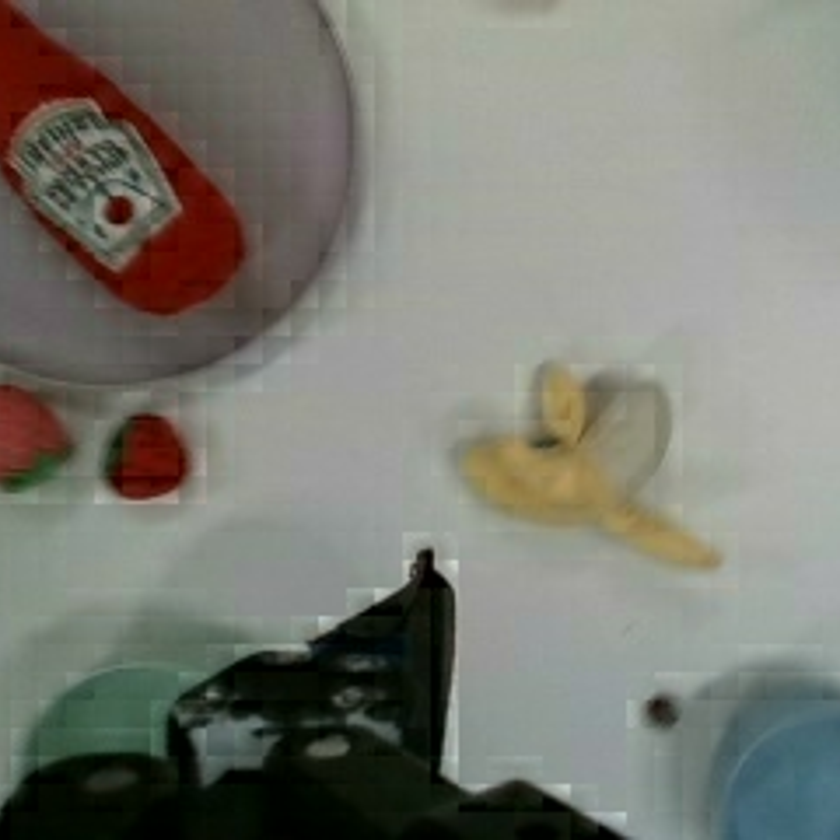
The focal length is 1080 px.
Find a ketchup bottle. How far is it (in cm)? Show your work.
Pixel: (113, 187)
Edge pixels: (29, 201), (128, 102)
Size in the image = sqrt((128 - 29)^2 + (201 - 102)^2) = 140 px
Real size: about 6.2 cm
Distance from the camera = focal length * real size / size in the image = 1080 * 6.2 / 140 = 47.8 cm
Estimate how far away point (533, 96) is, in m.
0.522
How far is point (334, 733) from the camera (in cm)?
10.3
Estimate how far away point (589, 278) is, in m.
0.519
